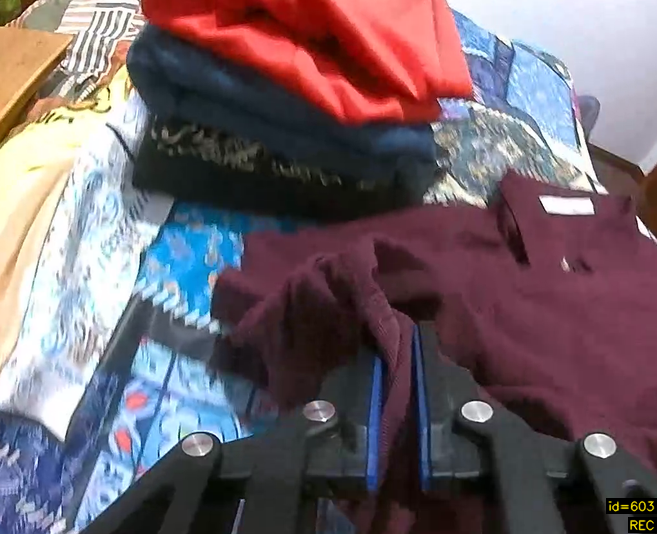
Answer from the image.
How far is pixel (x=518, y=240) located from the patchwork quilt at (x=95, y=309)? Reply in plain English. My estimate is 0.36 m.
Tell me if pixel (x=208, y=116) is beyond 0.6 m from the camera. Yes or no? No
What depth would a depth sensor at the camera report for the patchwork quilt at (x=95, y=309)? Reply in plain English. Estimated at 0.27 m.
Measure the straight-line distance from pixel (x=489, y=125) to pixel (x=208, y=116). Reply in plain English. About 0.32 m, straight-line.
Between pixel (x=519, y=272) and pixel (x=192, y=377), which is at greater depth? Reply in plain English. Probably pixel (x=519, y=272).
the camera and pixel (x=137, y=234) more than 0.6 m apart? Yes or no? No
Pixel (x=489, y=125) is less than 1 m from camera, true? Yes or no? Yes
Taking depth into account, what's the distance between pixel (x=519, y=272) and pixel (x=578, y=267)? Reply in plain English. approx 0.08 m
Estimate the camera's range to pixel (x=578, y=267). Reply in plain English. It's about 0.33 m away.
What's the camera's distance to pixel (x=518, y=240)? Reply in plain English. It's about 0.33 m away.
